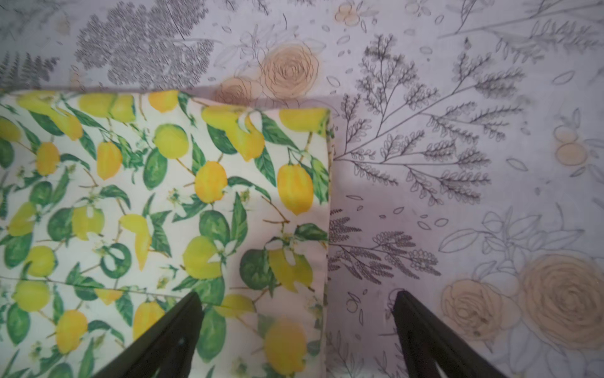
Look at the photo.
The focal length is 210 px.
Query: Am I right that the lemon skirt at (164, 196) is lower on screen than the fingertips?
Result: No.
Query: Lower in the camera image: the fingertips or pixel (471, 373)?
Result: Pixel (471, 373) is lower in the camera image.
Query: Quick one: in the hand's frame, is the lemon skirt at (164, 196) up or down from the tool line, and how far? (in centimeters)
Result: Go 2.3 cm up.
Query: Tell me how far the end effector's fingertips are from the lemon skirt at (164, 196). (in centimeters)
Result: 10.3 cm in a straight line.
